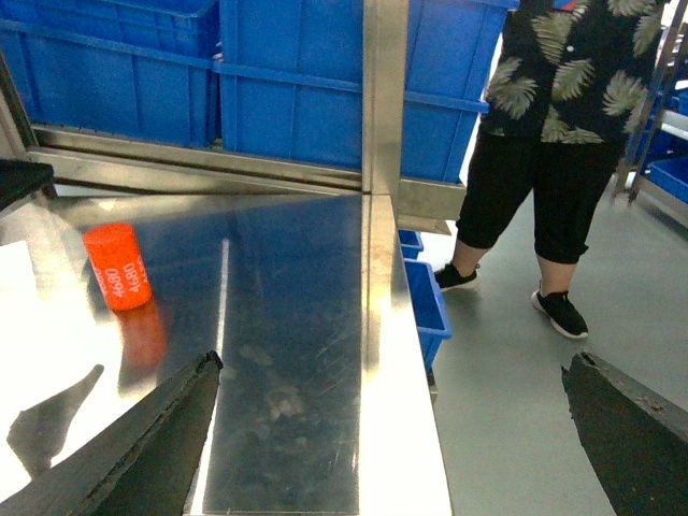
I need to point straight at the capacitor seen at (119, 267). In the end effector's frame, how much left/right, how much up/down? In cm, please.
left: 25.0 and down: 14.9
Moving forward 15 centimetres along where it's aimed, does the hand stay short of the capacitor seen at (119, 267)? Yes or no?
Yes.
